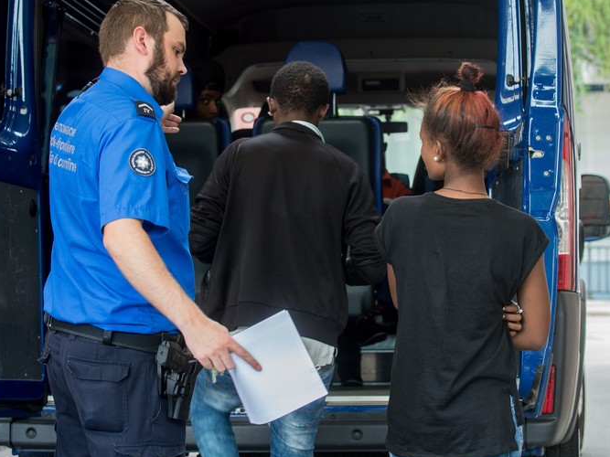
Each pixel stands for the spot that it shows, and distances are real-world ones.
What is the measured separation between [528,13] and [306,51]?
4.18 ft

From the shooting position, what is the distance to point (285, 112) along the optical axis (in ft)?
12.5

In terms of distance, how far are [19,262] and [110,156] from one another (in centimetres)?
122

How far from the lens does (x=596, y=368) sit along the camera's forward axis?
10639mm

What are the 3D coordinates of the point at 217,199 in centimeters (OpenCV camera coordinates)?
(-30, -10, 382)

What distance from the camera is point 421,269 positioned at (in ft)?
8.95

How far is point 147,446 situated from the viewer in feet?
9.22

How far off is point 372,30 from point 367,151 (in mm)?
2506

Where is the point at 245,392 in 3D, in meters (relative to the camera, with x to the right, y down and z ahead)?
(-0.15, 0.43, 2.92)

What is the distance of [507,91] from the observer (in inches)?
159

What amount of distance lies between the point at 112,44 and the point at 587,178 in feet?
10.6

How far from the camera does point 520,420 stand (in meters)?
2.81

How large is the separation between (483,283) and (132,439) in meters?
0.95

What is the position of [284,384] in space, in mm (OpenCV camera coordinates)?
(-53, 412, 2962)

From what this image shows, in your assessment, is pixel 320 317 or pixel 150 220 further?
pixel 320 317

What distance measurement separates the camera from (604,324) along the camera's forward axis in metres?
15.0

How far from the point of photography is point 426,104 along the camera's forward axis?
2921 mm

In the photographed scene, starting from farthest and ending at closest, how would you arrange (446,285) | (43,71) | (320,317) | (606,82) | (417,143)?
(606,82), (417,143), (43,71), (320,317), (446,285)

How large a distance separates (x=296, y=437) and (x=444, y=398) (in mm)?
1014

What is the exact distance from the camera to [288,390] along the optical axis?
9.72 ft

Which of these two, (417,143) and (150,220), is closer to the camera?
(150,220)

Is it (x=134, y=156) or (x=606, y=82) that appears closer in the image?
(x=134, y=156)

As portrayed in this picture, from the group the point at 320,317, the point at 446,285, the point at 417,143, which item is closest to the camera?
the point at 446,285
